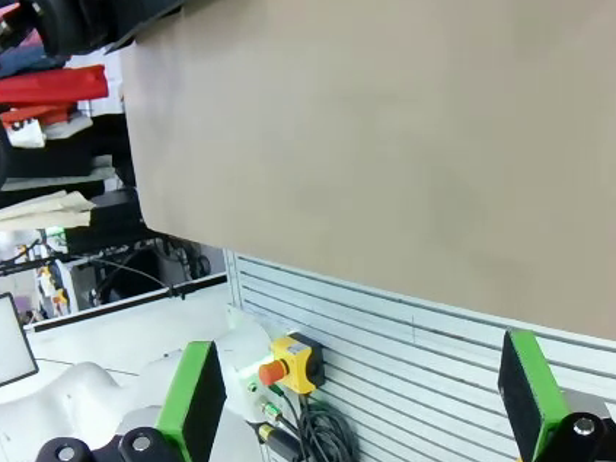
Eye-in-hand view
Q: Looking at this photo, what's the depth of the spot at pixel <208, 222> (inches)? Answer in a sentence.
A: I'd estimate 31.3 inches.
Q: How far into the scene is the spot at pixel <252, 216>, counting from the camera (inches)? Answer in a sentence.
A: It's roughly 26.9 inches from the lens.
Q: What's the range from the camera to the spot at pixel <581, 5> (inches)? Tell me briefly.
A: Looks like 11.4 inches.
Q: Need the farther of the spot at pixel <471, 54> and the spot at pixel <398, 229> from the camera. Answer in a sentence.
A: The spot at pixel <398, 229> is further.
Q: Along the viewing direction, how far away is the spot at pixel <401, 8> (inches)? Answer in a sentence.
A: The spot at pixel <401, 8> sits about 16.2 inches away.
